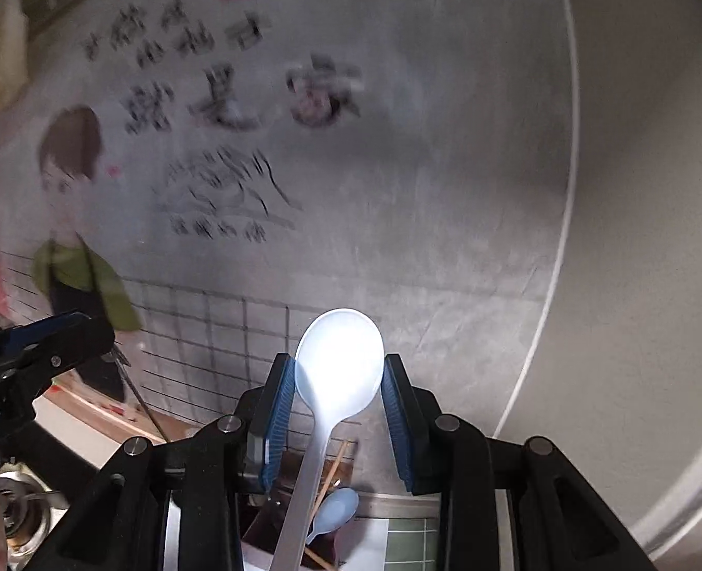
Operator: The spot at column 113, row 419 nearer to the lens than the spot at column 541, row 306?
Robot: no
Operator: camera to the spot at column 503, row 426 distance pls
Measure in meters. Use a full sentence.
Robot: From where the picture was taken, the spot at column 503, row 426 is about 0.285 m away.
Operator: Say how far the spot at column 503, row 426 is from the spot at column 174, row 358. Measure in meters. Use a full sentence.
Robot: The direct distance between the spot at column 503, row 426 and the spot at column 174, row 358 works out to 0.363 m.
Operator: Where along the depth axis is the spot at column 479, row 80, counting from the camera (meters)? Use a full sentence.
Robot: From where the picture was taken, the spot at column 479, row 80 is about 0.190 m away.
